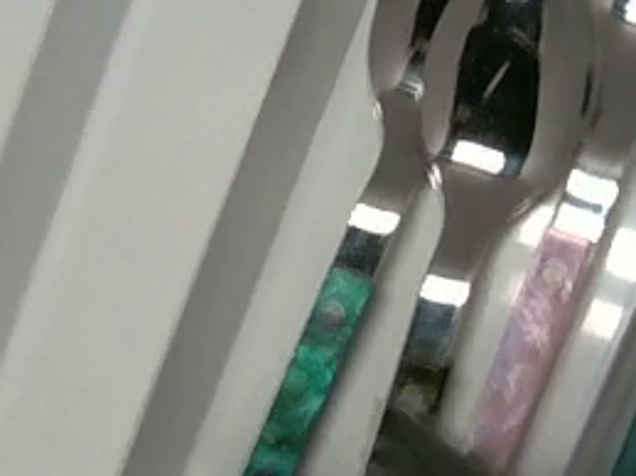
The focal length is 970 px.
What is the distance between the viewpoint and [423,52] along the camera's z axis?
9.37 inches

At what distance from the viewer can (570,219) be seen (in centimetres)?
23.4

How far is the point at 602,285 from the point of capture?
23.1 cm

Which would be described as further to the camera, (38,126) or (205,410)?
(38,126)

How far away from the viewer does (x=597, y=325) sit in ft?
0.75

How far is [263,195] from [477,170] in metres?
0.06

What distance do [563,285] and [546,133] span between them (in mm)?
35

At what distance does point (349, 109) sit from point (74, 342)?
0.11 metres

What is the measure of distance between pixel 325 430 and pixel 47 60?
0.448 feet

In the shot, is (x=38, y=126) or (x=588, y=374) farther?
(x=38, y=126)

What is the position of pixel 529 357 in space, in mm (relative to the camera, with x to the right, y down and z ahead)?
(49, 28, 230)

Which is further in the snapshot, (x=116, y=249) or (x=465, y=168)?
(x=116, y=249)

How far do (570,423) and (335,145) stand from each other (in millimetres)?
96

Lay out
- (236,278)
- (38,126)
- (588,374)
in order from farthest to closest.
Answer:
(38,126)
(236,278)
(588,374)

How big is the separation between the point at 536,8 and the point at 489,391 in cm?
8.8

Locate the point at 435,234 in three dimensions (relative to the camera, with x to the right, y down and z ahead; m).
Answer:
(0.030, -0.001, 0.252)

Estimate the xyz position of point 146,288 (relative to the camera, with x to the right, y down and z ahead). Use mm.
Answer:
(-52, 15, 286)

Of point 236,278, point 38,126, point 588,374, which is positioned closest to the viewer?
point 588,374

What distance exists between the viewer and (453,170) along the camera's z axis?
0.785ft

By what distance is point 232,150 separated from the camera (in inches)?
11.06

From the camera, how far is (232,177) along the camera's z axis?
0.25 m

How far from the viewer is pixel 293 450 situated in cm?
24.8

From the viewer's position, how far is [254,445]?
253mm
